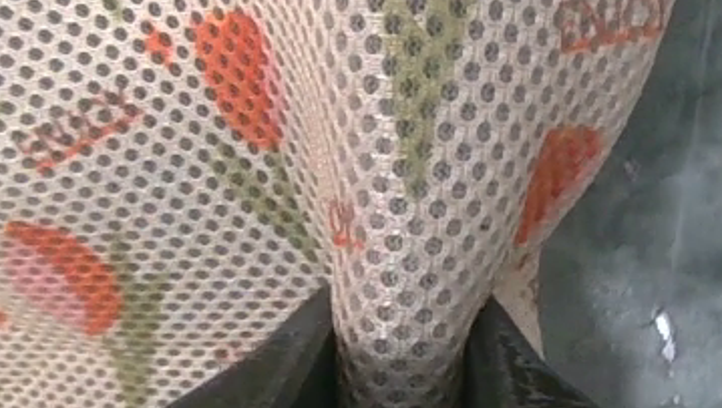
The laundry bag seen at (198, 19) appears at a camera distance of 0.138m.
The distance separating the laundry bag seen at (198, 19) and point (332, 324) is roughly 0.053m.
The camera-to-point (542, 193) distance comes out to 0.116m.
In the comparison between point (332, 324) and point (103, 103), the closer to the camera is point (332, 324).
